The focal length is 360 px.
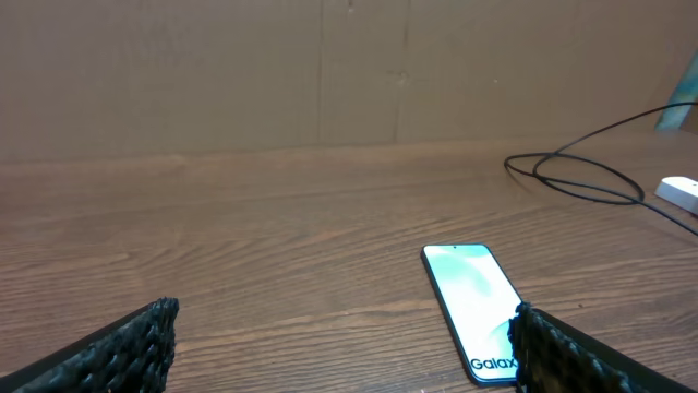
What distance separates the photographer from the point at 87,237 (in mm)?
379

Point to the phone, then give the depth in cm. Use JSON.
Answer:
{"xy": [471, 295], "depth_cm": 32.7}

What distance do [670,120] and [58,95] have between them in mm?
1248

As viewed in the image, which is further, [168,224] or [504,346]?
[168,224]

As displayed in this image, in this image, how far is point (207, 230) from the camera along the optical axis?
1.316 ft

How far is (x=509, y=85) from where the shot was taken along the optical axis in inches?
26.76

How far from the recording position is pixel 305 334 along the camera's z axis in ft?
0.948

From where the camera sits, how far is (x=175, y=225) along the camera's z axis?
15.98 inches

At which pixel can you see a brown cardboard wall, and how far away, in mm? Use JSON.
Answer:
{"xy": [328, 66], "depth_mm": 577}

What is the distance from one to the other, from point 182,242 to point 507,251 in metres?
0.359

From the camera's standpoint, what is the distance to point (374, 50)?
584mm

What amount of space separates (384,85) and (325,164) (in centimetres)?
17.7

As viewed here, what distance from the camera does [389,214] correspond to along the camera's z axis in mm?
453

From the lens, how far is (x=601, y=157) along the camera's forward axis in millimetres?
663

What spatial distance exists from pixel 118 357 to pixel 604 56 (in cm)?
90.2

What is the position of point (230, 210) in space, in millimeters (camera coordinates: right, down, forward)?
(-148, 16, 439)

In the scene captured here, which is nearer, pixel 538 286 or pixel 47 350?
pixel 47 350

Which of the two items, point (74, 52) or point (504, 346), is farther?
point (74, 52)

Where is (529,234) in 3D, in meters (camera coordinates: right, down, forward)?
(0.219, 0.045, 0.432)
